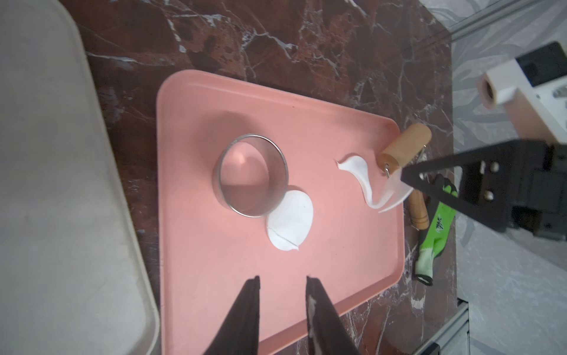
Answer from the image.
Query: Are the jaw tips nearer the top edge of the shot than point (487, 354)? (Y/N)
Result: Y.
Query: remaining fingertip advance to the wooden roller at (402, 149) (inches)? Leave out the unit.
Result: 9.3
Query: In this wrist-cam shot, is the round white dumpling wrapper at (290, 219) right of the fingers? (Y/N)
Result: Y.
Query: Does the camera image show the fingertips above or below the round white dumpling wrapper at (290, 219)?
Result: Below.
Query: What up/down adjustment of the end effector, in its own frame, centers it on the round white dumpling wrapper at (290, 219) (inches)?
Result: 2.4 down
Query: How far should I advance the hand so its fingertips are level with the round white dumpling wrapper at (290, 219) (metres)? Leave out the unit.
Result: 0.126
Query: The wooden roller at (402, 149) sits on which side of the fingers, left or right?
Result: right
